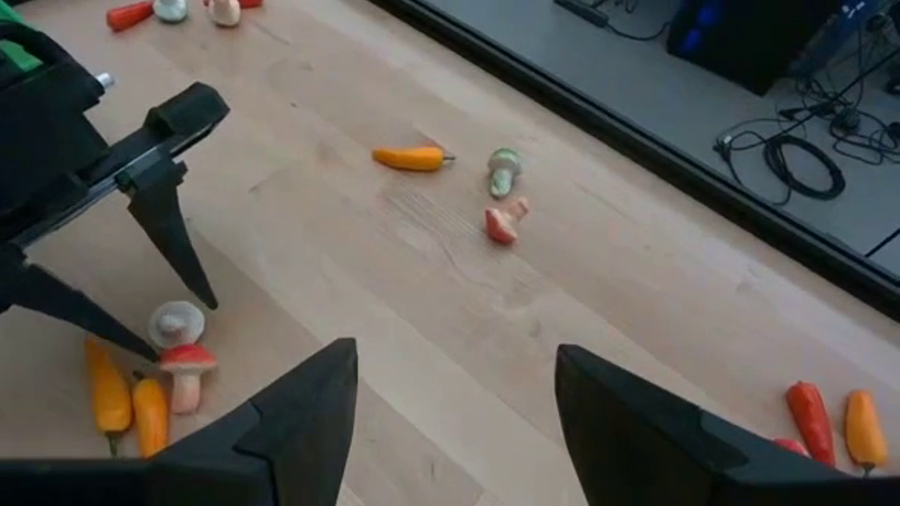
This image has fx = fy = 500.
[request] fingers to the mushroom near x=188, y=358 how far
Answer in millimetres. Tell me briefly.
[reply] About 198 mm straight-line.
